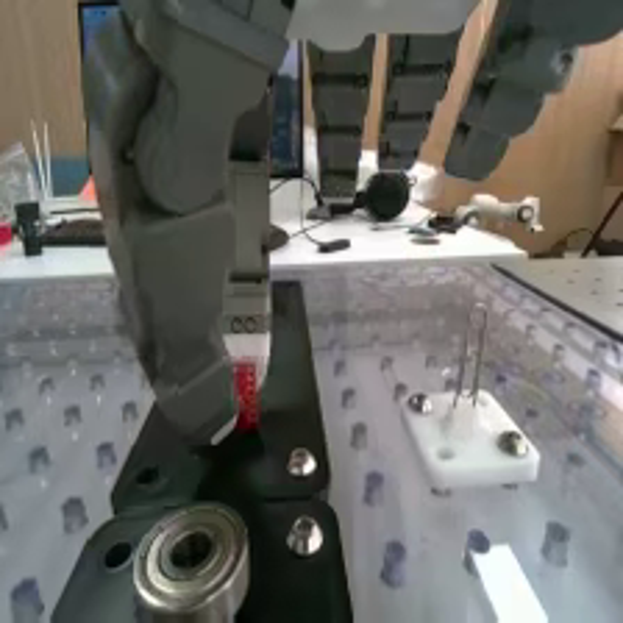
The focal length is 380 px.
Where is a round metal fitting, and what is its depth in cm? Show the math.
Pixel: (184, 568)
Edge pixels: (134, 563), (248, 563)
Span in the image = 248 - 134 = 114 px
Physical span ~ 2.3 cm
Distance = focal length * physical span / span in the image = 380 * 2.3 / 114 = 7.7 cm
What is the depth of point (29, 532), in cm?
11.6
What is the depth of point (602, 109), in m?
2.610
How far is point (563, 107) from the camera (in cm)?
258.0
